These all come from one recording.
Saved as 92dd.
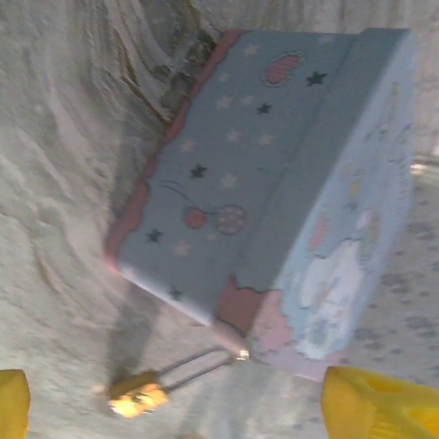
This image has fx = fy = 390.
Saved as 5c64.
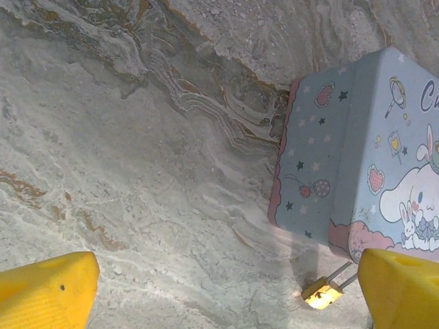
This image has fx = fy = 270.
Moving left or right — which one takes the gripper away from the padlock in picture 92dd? Right.
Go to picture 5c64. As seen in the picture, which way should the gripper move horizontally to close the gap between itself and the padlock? Right.
